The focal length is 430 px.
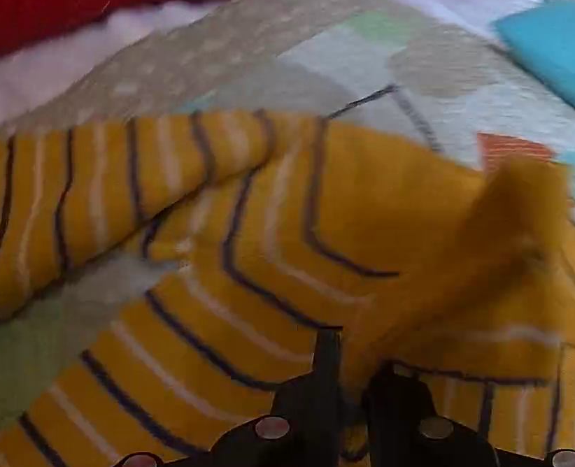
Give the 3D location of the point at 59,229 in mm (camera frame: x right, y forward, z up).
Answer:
(-109, 183, 2)

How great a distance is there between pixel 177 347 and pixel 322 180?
12.0cm

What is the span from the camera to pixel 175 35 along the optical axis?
32.3cm

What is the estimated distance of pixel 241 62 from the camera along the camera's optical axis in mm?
315

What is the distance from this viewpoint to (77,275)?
19.0cm

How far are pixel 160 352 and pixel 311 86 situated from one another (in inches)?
8.90

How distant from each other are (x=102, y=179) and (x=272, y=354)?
12.1 centimetres

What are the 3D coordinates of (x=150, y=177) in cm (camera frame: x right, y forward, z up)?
(-7.0, 20.8, 2.8)

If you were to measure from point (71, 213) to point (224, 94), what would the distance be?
0.471 feet

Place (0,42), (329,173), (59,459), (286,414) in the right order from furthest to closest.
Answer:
(0,42) → (329,173) → (59,459) → (286,414)

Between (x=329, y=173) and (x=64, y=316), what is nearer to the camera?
(x=64, y=316)

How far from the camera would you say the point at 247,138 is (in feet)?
0.778

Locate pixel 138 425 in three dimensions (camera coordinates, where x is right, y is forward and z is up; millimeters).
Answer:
(-60, 149, -74)

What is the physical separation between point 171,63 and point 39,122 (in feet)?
0.359

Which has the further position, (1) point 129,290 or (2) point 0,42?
(2) point 0,42

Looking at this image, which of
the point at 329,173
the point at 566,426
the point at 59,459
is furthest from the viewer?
the point at 329,173

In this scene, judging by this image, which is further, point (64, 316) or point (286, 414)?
point (64, 316)

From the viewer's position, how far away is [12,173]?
201 mm

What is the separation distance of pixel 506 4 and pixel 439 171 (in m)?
0.641

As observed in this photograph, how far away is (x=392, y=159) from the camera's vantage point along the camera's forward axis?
0.254 m

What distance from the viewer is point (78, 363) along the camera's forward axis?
0.534 ft

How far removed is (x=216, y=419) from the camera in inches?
6.06

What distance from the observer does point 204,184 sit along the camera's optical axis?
222 mm
